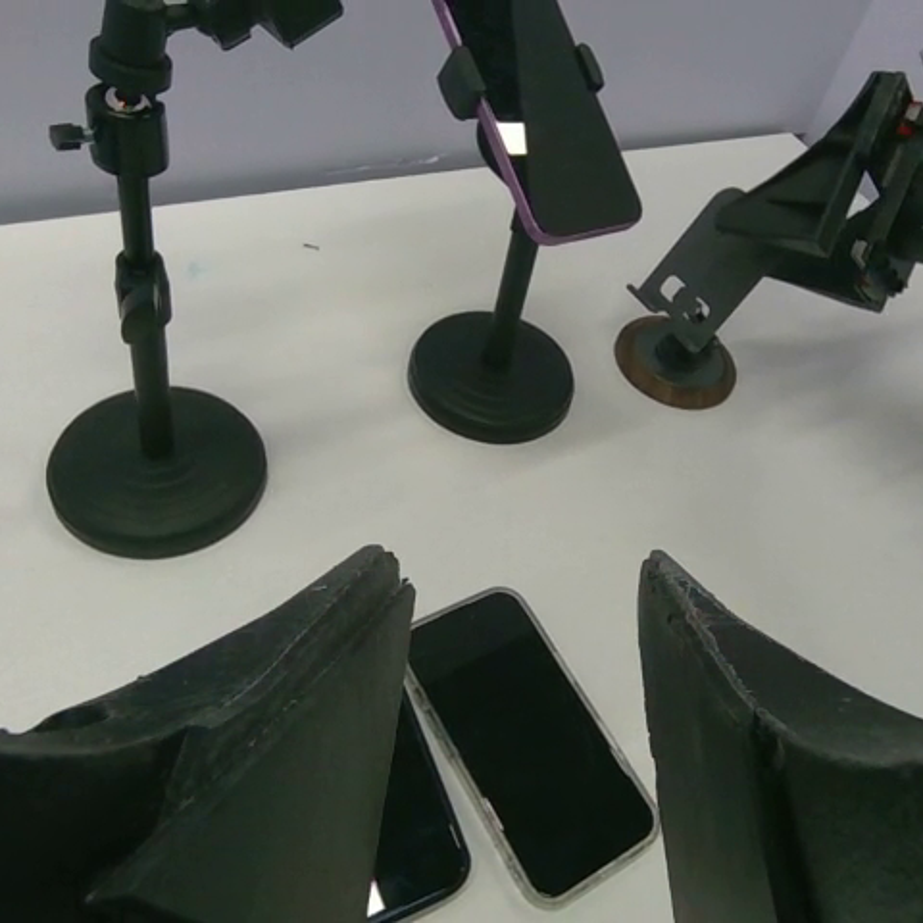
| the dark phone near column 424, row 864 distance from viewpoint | 362 mm |
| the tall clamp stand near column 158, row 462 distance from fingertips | 361 mm |
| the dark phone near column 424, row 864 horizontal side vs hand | Left |
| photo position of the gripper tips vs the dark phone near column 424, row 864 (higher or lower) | Higher |
